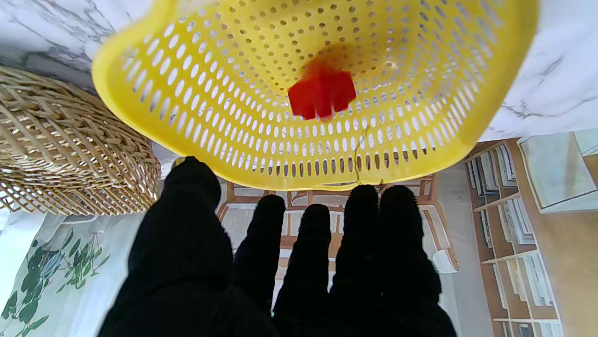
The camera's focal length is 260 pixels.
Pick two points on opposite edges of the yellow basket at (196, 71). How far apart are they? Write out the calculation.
Real span ≈ 16.0 cm
Opposite edges: (100, 95), (504, 95)
Span in the image = 504 - 100 = 404 px
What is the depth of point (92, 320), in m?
0.64
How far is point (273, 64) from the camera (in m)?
0.17
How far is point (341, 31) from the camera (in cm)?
14.5
